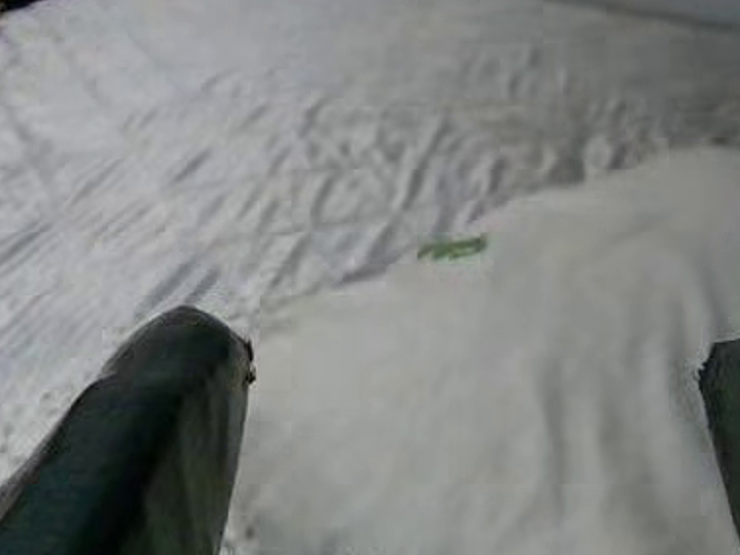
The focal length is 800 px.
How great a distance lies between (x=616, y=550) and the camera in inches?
12.14

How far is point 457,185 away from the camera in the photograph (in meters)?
0.842

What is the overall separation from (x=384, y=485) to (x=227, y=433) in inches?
10.76

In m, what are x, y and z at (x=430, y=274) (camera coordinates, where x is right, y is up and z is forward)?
(0.035, 0.001, 0.465)

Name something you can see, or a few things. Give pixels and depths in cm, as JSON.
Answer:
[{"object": "pillow", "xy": [615, 447], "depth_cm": 34.5}]

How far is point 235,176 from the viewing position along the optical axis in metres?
0.816

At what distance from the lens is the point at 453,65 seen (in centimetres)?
109.5

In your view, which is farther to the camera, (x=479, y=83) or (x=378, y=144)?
(x=479, y=83)

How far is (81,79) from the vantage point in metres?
0.954

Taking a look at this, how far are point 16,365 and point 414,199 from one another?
0.398 m

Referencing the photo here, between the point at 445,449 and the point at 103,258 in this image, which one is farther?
the point at 103,258

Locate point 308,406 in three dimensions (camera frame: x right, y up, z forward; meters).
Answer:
(-0.031, -0.065, 0.406)

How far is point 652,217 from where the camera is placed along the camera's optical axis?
0.489 m

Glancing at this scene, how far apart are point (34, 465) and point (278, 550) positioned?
1.164 feet

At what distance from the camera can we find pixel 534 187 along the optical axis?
2.813ft

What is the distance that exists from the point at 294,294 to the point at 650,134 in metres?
0.546

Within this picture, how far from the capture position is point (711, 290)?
427mm

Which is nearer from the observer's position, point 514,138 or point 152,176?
point 152,176
